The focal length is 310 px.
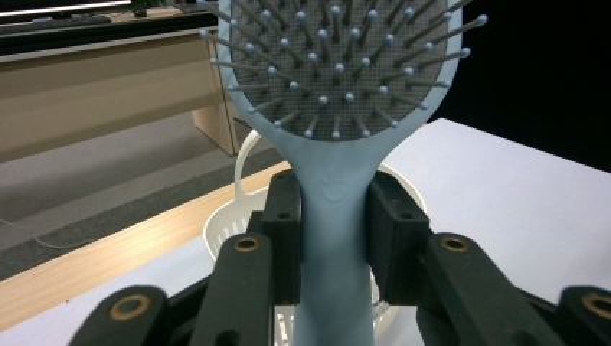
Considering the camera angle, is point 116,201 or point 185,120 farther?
point 185,120

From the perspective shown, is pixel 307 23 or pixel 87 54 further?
pixel 87 54

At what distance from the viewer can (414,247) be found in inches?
3.03

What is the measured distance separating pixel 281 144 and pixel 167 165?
191.6 centimetres

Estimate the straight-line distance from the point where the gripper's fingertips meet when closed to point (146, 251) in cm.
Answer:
33.0

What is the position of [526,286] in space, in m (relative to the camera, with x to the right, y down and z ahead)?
(0.207, 0.106, 0.291)

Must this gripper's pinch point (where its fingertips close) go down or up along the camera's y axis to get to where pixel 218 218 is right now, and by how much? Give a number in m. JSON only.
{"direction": "down", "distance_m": 0.026}

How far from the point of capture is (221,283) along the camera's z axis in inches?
2.31

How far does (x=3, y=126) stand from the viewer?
1169mm

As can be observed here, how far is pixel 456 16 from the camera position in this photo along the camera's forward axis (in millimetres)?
81

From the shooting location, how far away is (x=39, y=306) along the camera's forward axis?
31.0 cm

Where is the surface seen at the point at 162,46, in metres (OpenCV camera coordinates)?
(-0.639, -0.564, 1.384)

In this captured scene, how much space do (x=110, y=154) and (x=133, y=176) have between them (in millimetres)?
359

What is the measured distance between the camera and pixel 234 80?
0.087 meters

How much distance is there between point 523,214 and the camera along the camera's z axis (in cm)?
36.8

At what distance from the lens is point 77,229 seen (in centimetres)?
139.0

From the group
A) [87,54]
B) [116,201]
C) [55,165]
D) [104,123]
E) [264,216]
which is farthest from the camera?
[55,165]

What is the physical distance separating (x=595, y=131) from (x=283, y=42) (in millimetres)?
914

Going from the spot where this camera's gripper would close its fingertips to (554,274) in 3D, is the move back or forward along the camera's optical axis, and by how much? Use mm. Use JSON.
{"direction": "forward", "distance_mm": 187}

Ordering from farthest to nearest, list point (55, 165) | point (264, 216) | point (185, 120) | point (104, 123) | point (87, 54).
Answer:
point (185, 120)
point (55, 165)
point (104, 123)
point (87, 54)
point (264, 216)

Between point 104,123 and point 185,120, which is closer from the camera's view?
point 104,123

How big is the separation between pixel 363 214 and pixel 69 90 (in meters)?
1.544

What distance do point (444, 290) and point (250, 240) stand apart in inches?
1.68

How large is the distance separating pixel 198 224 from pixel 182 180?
140.4 cm

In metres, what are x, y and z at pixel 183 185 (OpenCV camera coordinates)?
(-0.650, 0.062, 1.664)

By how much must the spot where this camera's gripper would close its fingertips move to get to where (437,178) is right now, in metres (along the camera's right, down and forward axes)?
(0.171, -0.001, 0.316)

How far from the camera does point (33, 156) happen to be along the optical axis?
6.348ft
